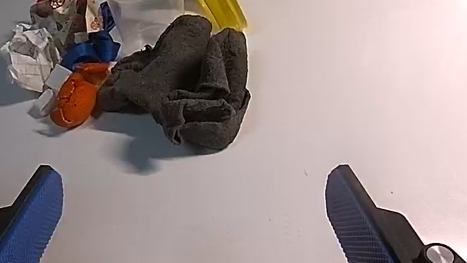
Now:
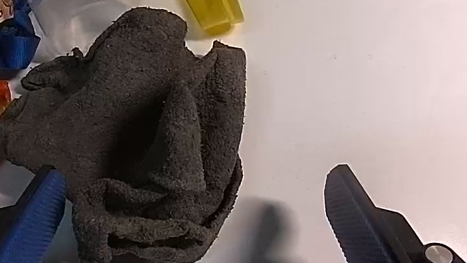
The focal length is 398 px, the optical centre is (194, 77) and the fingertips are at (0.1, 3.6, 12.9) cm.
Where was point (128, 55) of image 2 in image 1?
[181, 38]
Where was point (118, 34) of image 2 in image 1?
[174, 29]
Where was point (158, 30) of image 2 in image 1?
[197, 25]
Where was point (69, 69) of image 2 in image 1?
[143, 58]
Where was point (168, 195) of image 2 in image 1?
[211, 91]
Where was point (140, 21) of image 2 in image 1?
[186, 21]
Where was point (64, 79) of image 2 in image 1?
[141, 59]
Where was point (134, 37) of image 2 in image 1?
[183, 29]
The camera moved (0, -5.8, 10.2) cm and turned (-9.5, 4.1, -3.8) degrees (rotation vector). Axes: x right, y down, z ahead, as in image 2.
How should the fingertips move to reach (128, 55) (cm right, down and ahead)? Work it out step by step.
Same point in image 1: (181, 38)
Lens distortion: small
Without the rotation = (181, 38) rotated by (9.5, -4.1, 3.8) degrees = (156, -32)
Parallax in y = -32 - 55 = -87 px
Pixels from centre = -32 - 77 = -109 px
Depth = (focal length · move down - pixels from centre · move ahead) / parallax = (398 · (-5.8) - (-109) · 10.2) / (-87) = (-2308.4 - (-1111.8)) / (-87) = -1196.6 / (-87) = 13.8 cm
Right of the camera = (x - centre x) · depth / focal length = (128 - 194) · 13.8 / 398 = -2.3 cm
Down from the camera = (y - centre y) · depth / focal length = (55 - 77) · 13.8 / 398 = -0.8 cm
Offset = (right, down, depth) - fingertips = (-2.3, -0.8, 13.8) - (0.1, 3.6, 12.9) = (-2.4, -4.4, 0.9) cm
If I closed now, would that point be between the fingertips? no
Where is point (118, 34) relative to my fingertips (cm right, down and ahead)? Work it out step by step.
Same point in image 1: (174, 29)
Lens distortion: small
Without the rotation = (174, 29) rotated by (9.5, -4.1, 3.8) degrees = (150, -43)
Parallax in y = -43 - 34 = -77 px
Pixels from centre = -43 - 77 = -120 px
Depth = (focal length · move down - pixels from centre · move ahead) / parallax = (398 · (-5.8) - (-120) · 10.2) / (-77) = (-2308.4 - (-1224)) / (-77) = -1084.4 / (-77) = 14.1 cm
Right of the camera = (x - centre x) · depth / focal length = (118 - 194) · 14.1 / 398 = -2.7 cm
Down from the camera = (y - centre y) · depth / focal length = (34 - 77) · 14.1 / 398 = -1.5 cm
Offset = (right, down, depth) - fingertips = (-2.7, -1.5, 14.1) - (0.1, 3.6, 12.9) = (-2.8, -5.1, 1.2) cm
If I closed now, would that point be between the fingertips? no
